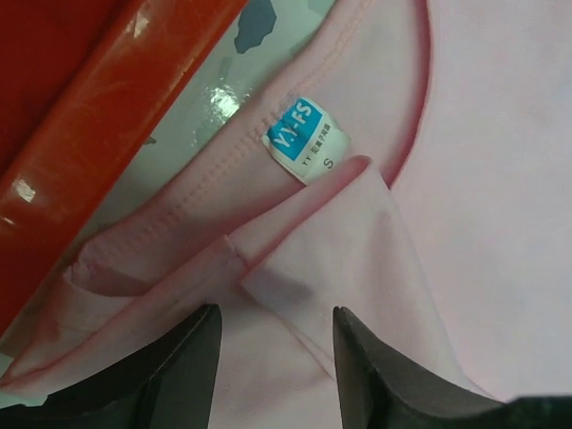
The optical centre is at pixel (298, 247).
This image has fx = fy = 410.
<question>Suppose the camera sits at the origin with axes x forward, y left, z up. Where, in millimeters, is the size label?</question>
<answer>(147, -3, 38)</answer>
